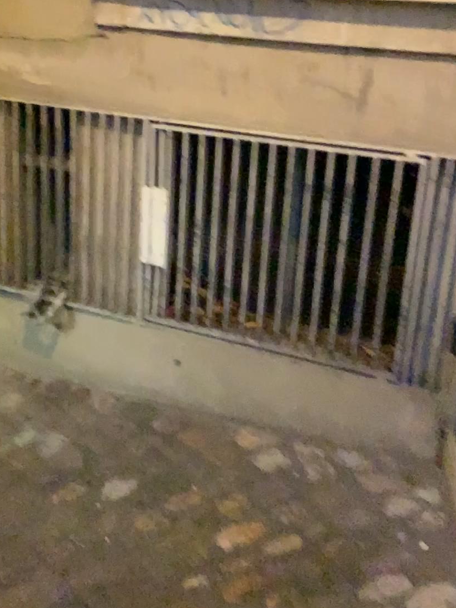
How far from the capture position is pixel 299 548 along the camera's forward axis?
2020mm

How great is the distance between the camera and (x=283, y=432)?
97.3 inches

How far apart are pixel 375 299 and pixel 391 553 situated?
66cm

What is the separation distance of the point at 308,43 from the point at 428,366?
0.86 metres

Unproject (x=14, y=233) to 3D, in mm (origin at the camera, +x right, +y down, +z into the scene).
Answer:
(-681, -223, 2774)

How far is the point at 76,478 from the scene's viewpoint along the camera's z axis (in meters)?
2.29

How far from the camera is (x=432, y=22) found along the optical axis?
200 centimetres

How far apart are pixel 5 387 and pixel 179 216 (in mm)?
791

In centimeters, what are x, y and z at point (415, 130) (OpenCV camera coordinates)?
(45, -41, 209)

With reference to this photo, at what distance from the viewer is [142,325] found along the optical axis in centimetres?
262

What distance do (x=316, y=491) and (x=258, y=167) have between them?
0.97m

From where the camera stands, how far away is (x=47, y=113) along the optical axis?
2.55 meters

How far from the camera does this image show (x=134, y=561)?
1986 millimetres

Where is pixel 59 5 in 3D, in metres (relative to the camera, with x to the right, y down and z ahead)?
(-0.47, -0.83, 2.41)

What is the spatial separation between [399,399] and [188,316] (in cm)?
65

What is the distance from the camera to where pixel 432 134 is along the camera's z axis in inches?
81.9

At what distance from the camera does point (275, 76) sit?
2.20m
